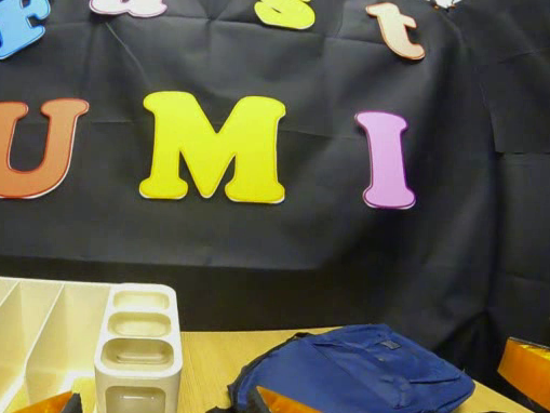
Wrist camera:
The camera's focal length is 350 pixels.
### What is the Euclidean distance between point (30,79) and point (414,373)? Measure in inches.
Around 41.9 inches

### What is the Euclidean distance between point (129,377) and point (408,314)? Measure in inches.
Around 29.1 inches

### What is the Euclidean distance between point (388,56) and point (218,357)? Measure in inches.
Around 39.9 inches

